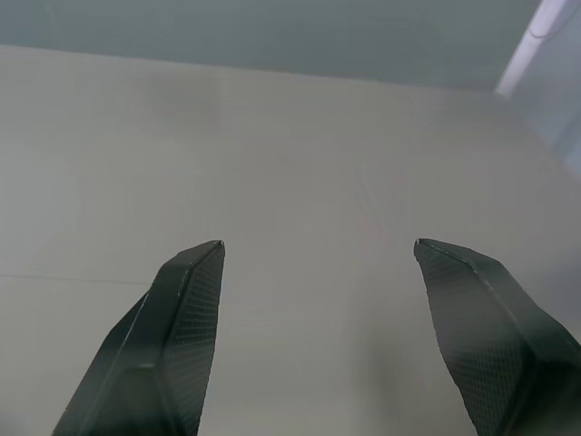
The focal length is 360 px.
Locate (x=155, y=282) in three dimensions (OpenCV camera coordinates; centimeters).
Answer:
(-2.6, 1.3, 7.1)

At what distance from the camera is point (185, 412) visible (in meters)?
0.07

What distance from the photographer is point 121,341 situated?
61mm

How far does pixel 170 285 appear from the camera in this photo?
0.07 meters

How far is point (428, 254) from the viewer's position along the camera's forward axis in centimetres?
9.4

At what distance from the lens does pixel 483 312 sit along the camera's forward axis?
69 millimetres

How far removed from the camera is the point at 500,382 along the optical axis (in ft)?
0.21

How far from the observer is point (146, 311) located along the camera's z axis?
6.5 cm

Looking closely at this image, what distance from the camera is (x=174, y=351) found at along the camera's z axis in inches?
2.48

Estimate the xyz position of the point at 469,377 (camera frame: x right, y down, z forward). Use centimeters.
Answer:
(3.8, 3.3, 7.2)

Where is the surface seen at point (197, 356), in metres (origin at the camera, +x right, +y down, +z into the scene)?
(-0.018, 0.028, 0.073)

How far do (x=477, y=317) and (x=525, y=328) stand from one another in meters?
0.01

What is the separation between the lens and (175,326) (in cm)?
6.4

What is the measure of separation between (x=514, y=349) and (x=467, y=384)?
0.02 meters

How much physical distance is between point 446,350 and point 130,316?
0.224ft

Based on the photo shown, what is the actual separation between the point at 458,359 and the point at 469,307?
12 millimetres
